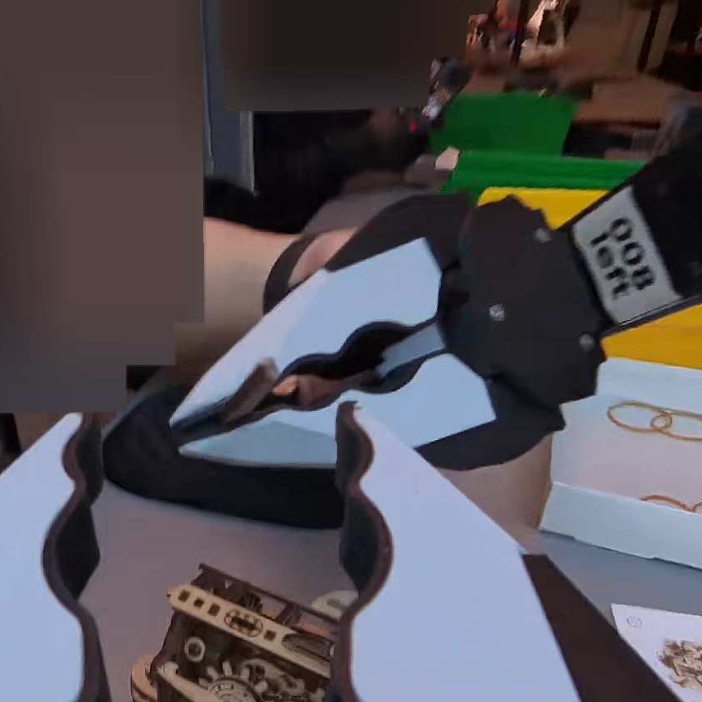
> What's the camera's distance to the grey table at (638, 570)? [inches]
14.5 in.
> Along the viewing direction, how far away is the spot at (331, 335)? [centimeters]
20.1 cm.
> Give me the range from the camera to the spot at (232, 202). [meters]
0.938 m.
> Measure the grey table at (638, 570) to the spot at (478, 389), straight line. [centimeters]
20.5 cm.
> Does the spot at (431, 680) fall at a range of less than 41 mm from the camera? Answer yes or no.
No.
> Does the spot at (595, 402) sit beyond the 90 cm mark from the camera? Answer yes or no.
No.
